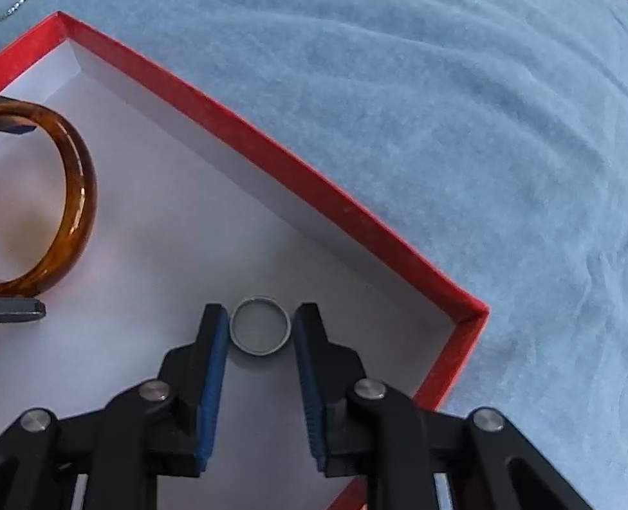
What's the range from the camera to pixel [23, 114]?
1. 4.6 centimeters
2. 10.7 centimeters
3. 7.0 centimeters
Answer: 2
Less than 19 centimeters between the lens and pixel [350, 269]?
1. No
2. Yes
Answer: 2
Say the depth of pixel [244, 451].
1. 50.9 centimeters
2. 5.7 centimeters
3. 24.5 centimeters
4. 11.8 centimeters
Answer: 4
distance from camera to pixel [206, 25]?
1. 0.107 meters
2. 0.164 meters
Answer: 2
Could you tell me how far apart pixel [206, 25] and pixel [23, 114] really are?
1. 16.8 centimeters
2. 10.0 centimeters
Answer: 2
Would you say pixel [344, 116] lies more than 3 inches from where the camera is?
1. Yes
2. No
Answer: 1
